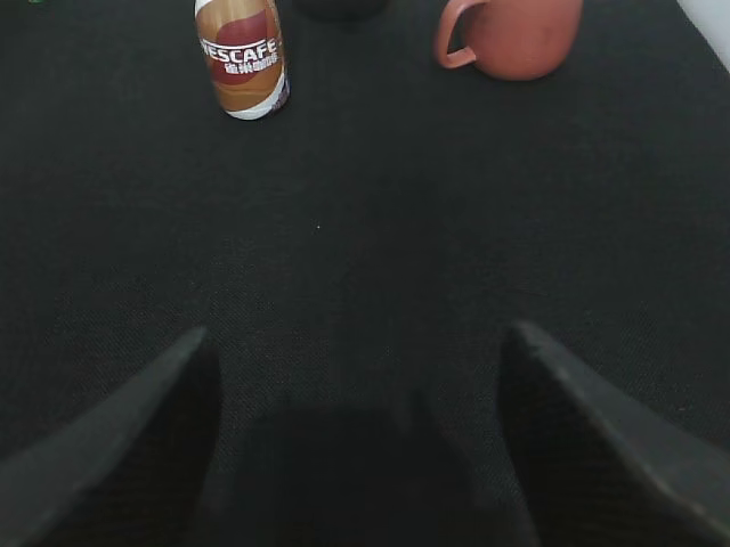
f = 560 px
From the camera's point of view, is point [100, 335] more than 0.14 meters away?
yes

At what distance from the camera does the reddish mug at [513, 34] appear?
Estimated at 0.279 meters.

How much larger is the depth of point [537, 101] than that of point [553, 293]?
That's about 0.072 meters.

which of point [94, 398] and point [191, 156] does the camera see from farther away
It would be point [191, 156].

